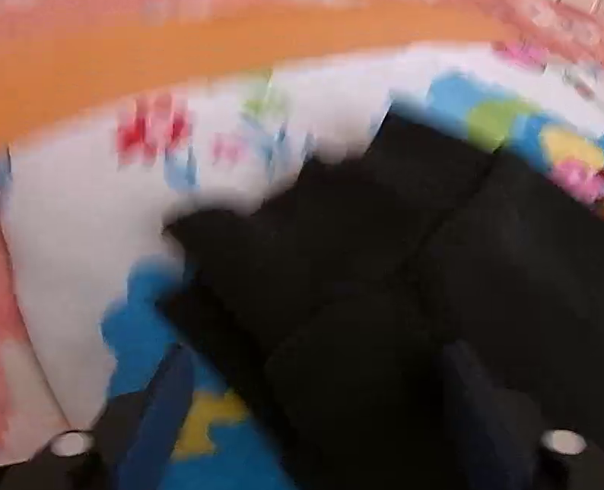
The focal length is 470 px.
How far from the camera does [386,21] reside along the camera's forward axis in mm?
386

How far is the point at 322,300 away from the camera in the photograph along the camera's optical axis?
0.120 metres

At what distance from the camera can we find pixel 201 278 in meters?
0.135

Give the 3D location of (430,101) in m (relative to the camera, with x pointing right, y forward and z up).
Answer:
(0.080, 0.276, 0.090)

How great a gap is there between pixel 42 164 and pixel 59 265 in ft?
0.180

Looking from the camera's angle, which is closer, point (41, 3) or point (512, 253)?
point (512, 253)

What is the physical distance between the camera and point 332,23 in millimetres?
350

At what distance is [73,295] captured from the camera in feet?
0.450

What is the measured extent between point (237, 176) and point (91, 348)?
9.3 centimetres

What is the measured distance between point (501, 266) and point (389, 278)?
0.036 metres

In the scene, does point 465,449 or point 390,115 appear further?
point 390,115

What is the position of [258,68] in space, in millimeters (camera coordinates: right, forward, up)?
(-26, 255, 101)

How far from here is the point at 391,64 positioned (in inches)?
11.69

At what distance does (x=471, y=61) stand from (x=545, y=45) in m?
0.254

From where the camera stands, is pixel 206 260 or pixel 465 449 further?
pixel 206 260

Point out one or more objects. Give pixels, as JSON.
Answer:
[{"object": "orange band", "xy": [208, 55]}]

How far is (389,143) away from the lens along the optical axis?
0.187m

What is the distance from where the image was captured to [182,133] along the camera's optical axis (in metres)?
0.198
